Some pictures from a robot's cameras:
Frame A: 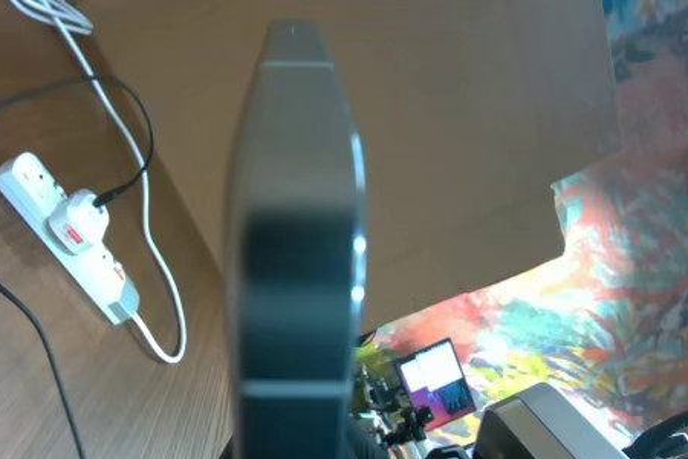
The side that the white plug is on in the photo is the left.
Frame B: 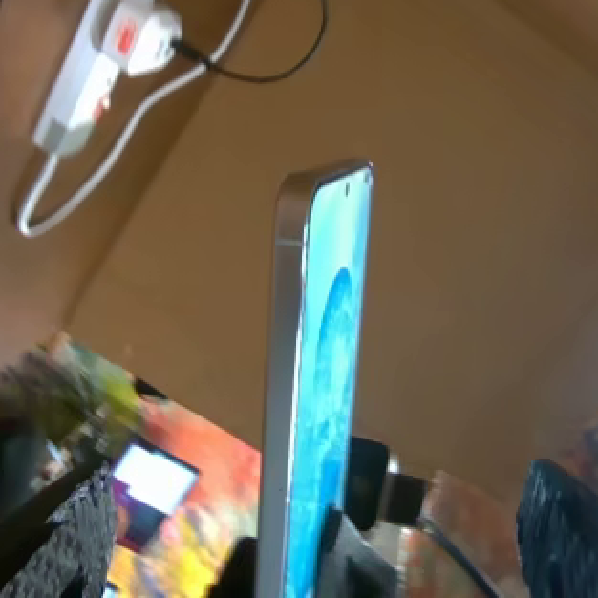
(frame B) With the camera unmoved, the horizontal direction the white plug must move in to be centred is right.
